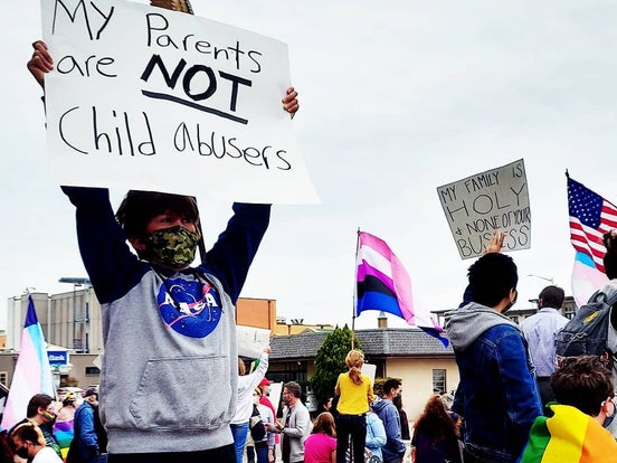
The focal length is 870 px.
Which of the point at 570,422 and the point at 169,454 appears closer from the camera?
the point at 169,454

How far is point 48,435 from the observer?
9.80 meters

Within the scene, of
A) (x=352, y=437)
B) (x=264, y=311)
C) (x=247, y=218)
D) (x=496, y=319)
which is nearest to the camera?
(x=247, y=218)

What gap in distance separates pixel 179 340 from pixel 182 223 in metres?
0.48

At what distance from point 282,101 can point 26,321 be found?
25.0 ft

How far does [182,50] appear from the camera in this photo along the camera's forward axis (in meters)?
3.36

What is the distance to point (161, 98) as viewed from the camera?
3257 millimetres

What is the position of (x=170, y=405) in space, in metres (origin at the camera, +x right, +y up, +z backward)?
(-0.43, -0.54, -2.68)

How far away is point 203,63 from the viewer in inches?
134

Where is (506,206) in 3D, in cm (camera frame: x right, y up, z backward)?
(171, 22, -744)

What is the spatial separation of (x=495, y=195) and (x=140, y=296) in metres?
5.25

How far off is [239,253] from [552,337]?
4453 mm

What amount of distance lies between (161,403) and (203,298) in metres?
0.40

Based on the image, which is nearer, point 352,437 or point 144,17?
point 144,17

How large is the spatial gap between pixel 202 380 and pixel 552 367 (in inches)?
190

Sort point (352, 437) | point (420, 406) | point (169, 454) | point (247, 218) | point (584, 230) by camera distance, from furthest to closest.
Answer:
1. point (420, 406)
2. point (352, 437)
3. point (584, 230)
4. point (247, 218)
5. point (169, 454)

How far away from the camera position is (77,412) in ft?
37.1

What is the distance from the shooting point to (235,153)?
10.9 feet

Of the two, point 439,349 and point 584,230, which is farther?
point 439,349

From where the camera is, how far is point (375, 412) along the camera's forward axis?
12505mm

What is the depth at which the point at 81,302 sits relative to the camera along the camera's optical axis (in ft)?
197

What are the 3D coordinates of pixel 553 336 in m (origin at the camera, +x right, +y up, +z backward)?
(1.99, -0.85, -6.97)

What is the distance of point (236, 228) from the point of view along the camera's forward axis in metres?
3.30
